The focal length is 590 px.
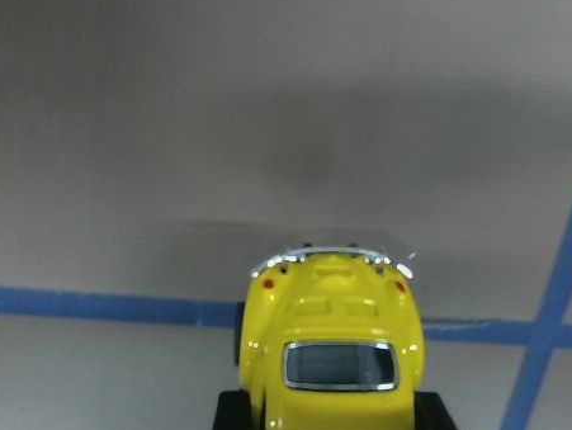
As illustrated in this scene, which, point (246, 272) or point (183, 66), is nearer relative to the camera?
point (183, 66)

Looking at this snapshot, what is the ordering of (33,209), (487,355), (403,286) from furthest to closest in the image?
(487,355) → (33,209) → (403,286)

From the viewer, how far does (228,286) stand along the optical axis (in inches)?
7.57

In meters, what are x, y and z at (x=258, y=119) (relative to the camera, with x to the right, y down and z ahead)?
(-0.008, -0.028, 0.172)

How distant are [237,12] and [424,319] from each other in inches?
4.66

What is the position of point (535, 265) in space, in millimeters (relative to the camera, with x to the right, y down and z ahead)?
(84, 17, 198)

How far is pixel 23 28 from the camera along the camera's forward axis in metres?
0.16

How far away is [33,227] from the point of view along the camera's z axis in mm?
180

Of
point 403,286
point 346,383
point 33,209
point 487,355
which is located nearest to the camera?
point 346,383

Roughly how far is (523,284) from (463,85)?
7.4 cm

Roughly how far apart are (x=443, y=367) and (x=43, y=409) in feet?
0.47

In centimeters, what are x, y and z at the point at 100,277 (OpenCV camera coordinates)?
(-5.9, 2.0, 18.8)

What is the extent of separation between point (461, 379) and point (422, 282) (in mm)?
45

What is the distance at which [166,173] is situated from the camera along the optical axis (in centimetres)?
17.6

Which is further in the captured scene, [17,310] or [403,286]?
[17,310]

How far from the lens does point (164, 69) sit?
165mm

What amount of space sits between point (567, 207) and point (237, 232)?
0.11m

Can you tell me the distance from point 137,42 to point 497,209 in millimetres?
121

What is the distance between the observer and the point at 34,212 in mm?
178

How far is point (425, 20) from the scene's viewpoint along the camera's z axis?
16.5 cm

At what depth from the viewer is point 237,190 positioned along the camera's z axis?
0.18 m

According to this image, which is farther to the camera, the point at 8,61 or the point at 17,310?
the point at 17,310

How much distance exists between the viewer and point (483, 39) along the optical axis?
0.551ft
